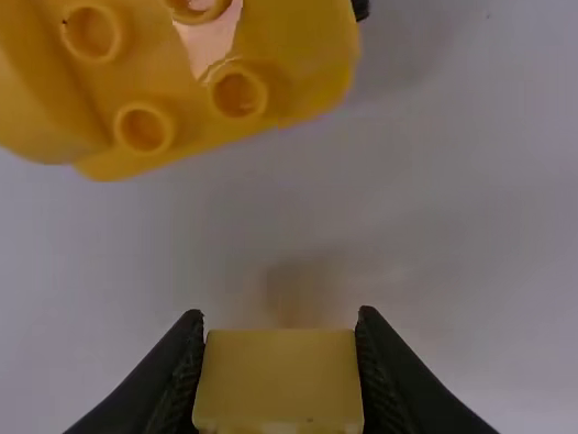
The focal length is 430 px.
the yellow block at 289,381 z-depth	8.2 cm
